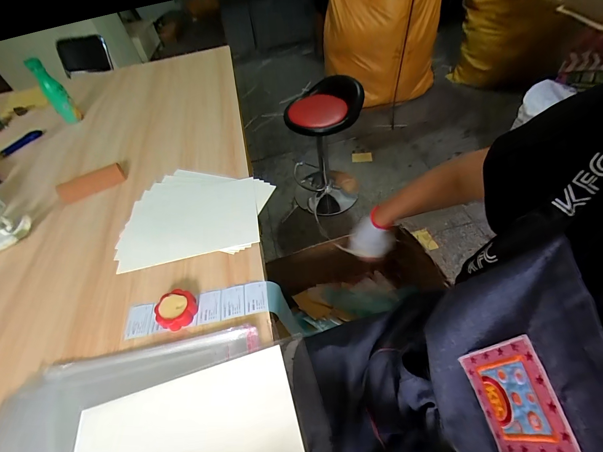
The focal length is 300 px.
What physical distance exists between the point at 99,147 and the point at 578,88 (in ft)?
6.72

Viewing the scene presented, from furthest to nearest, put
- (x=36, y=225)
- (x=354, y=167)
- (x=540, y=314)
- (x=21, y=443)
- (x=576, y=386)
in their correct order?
(x=354, y=167) → (x=36, y=225) → (x=21, y=443) → (x=540, y=314) → (x=576, y=386)

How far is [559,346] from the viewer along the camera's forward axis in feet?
0.69

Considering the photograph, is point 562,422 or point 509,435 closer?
point 562,422

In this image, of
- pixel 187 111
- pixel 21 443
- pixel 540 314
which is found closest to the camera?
pixel 540 314

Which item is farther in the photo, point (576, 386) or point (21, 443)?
point (21, 443)

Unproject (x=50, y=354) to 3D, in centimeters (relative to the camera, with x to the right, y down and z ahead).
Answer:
(-42.3, 21.6, 50.0)

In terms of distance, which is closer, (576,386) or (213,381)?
(576,386)

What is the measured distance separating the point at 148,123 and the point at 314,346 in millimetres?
972

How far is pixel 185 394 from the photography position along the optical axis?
0.43 meters

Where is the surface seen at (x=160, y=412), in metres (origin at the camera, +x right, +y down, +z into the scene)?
(-0.198, 0.263, 0.417)

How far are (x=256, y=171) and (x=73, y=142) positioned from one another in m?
1.30

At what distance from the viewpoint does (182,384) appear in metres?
0.43

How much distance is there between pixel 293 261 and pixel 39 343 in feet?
2.13

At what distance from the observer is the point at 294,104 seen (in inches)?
57.66

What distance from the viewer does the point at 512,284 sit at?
0.24m

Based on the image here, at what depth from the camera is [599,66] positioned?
1.26 metres

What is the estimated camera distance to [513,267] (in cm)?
24.9

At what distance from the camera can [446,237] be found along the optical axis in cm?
151.3

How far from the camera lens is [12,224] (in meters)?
0.67

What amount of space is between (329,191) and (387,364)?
51.40 inches

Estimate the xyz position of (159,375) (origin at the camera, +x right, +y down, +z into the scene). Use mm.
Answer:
(-212, 224, 443)

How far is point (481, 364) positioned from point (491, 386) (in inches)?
0.69
